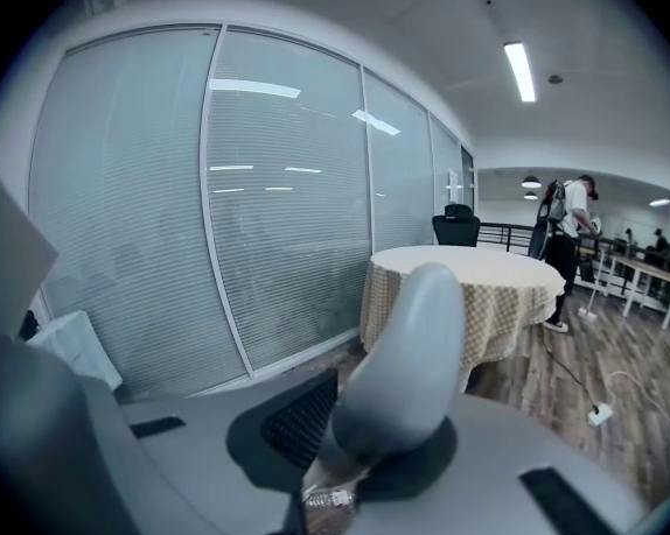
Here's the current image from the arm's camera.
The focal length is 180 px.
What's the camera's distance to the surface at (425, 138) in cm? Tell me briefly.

About 163cm.

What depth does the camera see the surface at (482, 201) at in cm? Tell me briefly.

That's 330cm.

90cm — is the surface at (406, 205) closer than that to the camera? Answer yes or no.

No

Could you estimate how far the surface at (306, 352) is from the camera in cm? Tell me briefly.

I'd say 119cm.

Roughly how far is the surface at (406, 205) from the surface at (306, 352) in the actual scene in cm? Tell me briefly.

Approximately 156cm.

